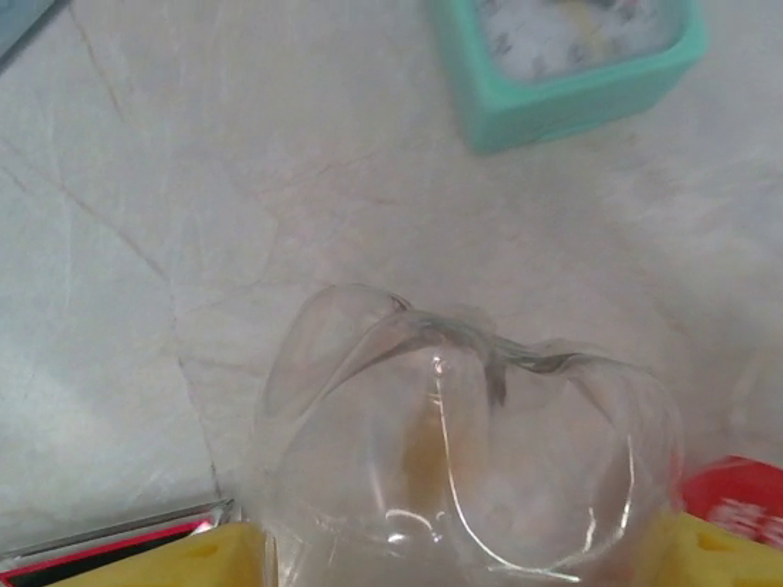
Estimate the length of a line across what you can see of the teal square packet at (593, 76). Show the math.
Real size ≈ 6.1 cm
Edges: (448, 76), (680, 76)
Size in the image = 680 − 448 = 232 px
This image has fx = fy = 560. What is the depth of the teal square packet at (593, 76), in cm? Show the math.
Distance from the camera = focal length × real size ÷ size in the image = 560 × 6.1 ÷ 232 = 14.7 cm
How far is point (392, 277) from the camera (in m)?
0.161
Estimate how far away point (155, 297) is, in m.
0.156
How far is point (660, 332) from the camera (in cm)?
16.6
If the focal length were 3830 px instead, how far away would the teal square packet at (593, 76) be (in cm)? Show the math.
Distance from the camera = focal length × real size ÷ size in the image = 3830 × 6.1 ÷ 232 = 100.7 cm
